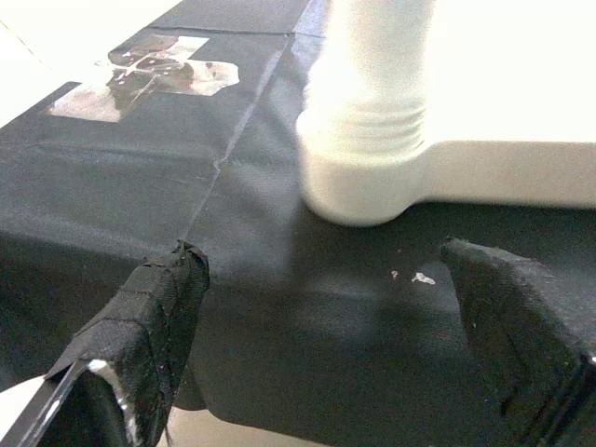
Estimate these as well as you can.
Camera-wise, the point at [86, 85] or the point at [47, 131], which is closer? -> Going with the point at [47, 131].
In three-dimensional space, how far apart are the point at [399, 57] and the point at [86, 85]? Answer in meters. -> I'd say 0.273 m.
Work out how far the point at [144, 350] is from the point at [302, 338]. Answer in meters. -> It comes to 0.110 m.
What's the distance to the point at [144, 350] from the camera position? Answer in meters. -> 0.066 m from the camera.
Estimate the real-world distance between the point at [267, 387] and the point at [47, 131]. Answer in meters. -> Estimated: 0.223 m.
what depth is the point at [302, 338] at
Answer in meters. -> Maybe 0.168 m.
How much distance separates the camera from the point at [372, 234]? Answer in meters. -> 0.185 m from the camera.
